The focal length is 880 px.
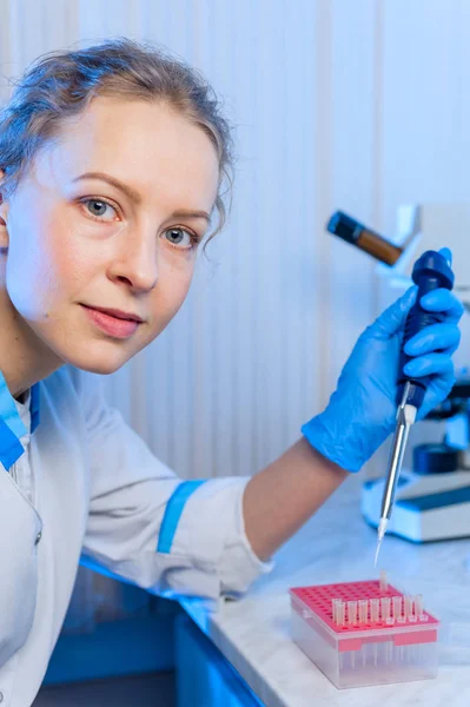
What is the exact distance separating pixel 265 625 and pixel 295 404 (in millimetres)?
650

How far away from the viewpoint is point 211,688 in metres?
1.15

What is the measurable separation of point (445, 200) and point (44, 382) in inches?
35.3

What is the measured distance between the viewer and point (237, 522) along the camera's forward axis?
1223 millimetres

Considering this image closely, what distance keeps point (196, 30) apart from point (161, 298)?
742 mm

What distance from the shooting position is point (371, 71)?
166cm

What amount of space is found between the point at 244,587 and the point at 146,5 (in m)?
0.98

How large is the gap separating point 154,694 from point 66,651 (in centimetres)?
18

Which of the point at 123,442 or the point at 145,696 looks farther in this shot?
the point at 145,696

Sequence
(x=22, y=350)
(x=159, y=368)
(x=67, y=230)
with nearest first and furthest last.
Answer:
1. (x=67, y=230)
2. (x=22, y=350)
3. (x=159, y=368)

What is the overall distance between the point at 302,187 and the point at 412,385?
2.06 feet

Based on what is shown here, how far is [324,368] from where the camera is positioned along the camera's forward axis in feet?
5.55

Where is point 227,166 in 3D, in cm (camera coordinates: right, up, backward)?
(-1, 27, -126)

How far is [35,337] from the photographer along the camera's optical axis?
3.56 ft

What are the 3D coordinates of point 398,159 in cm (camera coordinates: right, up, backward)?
(32, 37, -170)

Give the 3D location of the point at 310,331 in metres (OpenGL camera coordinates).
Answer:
(0.14, 0.04, -1.67)

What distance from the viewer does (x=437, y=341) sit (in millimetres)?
1146

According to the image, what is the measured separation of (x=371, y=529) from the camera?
1.44 meters

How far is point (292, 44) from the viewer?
1.59 m

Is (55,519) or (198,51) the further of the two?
(198,51)

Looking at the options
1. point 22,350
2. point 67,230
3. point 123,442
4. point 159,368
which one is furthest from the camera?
point 159,368

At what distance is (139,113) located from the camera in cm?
94

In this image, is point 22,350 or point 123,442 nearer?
point 22,350
